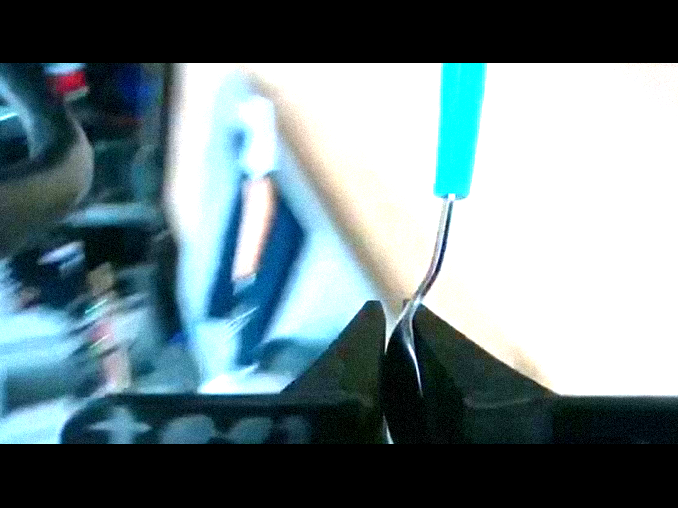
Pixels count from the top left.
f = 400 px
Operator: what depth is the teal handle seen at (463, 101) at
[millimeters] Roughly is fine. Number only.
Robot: 83
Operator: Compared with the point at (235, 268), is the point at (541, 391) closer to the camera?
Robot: Yes.
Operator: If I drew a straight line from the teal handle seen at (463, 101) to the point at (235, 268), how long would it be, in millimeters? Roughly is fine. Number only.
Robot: 334
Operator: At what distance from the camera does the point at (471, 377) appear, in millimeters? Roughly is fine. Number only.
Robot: 64
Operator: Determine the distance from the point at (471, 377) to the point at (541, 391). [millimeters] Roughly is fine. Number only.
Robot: 11
